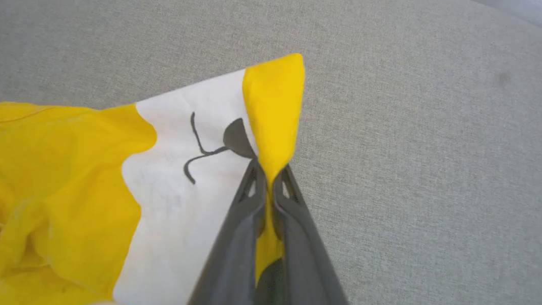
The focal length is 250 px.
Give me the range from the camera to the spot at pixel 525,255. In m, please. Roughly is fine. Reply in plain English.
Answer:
The distance from the camera to the spot at pixel 525,255 is 0.20 meters.
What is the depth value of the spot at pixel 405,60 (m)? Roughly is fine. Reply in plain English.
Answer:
The spot at pixel 405,60 lies at roughly 0.23 meters from the camera.
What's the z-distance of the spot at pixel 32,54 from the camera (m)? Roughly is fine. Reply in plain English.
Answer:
In camera coordinates, the spot at pixel 32,54 has a depth of 0.19 meters.
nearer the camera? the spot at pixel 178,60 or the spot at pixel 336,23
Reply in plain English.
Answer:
Weighing the spot at pixel 178,60 against the spot at pixel 336,23 for camera distance, the nearer is the spot at pixel 178,60.
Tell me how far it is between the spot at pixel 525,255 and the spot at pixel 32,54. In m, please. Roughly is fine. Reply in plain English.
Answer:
Measured point to point, the spot at pixel 525,255 and the spot at pixel 32,54 are 0.43 meters apart.
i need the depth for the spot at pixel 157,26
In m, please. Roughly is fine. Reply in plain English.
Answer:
From the viewpoint of this photo, the spot at pixel 157,26 is 0.21 meters away.
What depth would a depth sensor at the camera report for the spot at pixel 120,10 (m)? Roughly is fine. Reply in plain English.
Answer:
Looking through the camera, the spot at pixel 120,10 is about 0.21 meters away.
